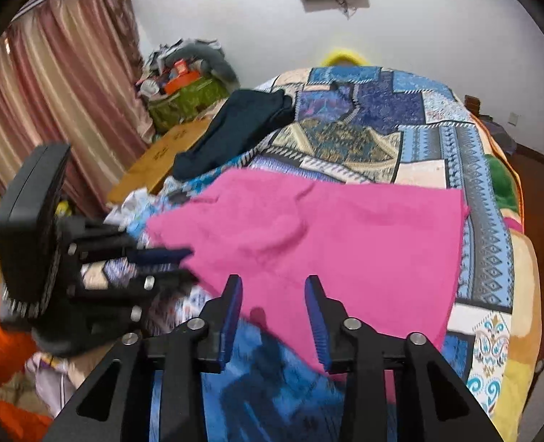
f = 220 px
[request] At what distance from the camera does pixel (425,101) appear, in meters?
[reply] 0.401 meters
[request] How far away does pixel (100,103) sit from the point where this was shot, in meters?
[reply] 1.201 meters
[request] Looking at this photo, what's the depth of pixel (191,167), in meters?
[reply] 0.490 meters
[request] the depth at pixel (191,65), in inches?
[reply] 52.7 inches
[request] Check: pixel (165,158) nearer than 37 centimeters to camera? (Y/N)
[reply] N
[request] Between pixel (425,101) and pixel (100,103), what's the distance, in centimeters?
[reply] 204.8 centimeters
